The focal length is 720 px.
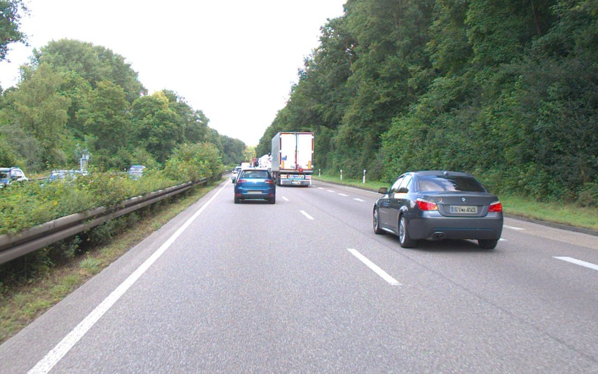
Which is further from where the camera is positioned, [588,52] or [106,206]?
[588,52]

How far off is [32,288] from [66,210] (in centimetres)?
241

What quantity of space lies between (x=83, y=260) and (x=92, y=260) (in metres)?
0.46

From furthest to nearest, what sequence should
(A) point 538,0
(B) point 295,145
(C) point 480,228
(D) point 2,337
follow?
1. (B) point 295,145
2. (A) point 538,0
3. (C) point 480,228
4. (D) point 2,337

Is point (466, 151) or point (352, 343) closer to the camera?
point (352, 343)

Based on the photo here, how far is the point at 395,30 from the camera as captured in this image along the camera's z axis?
6257 cm

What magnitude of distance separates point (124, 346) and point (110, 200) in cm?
760

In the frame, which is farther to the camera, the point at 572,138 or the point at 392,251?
the point at 572,138

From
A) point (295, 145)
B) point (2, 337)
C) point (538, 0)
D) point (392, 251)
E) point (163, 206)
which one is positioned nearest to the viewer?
point (2, 337)

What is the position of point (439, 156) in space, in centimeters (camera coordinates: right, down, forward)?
(836, -171, 4337)

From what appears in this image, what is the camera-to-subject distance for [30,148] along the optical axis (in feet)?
231

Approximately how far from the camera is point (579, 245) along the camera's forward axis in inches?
577

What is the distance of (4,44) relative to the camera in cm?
3753

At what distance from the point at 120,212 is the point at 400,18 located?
2078 inches

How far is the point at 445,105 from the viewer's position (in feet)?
153

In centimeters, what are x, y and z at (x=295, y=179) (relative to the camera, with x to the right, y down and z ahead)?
(-26, -55, 5358)

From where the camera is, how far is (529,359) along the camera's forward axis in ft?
19.2

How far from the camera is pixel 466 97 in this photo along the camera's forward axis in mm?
41979

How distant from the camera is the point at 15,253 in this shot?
7927 mm

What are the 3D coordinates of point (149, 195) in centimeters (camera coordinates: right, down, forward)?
(-402, 21, 1917)

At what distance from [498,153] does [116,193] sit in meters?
24.2

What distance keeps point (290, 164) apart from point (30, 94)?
3807 cm

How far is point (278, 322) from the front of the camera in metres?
7.07
